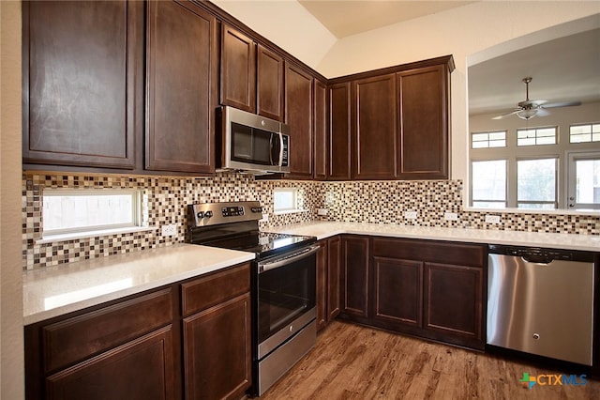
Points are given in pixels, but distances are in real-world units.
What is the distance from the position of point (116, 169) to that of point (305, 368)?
1822 millimetres

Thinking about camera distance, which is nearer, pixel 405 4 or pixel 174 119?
pixel 174 119

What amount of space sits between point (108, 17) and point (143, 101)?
39cm

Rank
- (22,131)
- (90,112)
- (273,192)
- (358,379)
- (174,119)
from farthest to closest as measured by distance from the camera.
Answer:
(273,192) > (358,379) > (174,119) > (90,112) > (22,131)

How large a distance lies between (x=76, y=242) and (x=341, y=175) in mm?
2353

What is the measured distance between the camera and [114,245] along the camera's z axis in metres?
1.84

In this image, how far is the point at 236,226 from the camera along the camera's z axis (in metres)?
2.58

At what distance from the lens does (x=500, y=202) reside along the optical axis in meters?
6.95

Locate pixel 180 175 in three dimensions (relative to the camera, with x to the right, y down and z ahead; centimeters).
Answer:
(-70, -15, 186)

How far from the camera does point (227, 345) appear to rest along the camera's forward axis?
173 centimetres

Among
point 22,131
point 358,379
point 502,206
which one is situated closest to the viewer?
point 22,131

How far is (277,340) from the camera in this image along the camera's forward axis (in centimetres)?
208

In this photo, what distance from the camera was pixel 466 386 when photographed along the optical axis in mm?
2084

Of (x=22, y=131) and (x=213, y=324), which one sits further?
(x=213, y=324)

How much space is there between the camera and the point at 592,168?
20.1 ft

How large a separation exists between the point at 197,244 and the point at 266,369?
36.8 inches

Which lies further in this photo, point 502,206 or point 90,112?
point 502,206

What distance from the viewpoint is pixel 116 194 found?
193cm

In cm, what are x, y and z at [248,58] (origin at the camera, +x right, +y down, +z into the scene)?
(-37, -104, 232)

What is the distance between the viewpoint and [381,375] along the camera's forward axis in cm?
222

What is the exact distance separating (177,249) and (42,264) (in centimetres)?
67

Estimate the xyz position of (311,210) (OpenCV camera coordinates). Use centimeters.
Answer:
(14, 13, 375)

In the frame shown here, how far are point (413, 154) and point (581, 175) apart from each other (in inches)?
218
